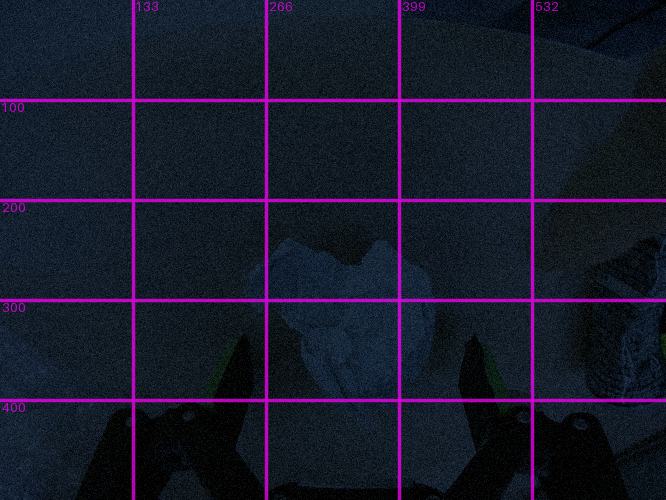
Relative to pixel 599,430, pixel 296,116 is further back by 5 centimeters.
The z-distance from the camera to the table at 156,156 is 13 centimeters.
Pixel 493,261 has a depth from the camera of 14 centimeters.
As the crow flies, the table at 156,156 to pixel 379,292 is 9 centimeters.
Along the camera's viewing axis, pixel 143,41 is 11 centimeters out.
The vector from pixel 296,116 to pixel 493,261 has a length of 9 centimeters.
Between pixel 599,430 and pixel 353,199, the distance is 11 centimeters.
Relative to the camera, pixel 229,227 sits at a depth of 13 centimeters.
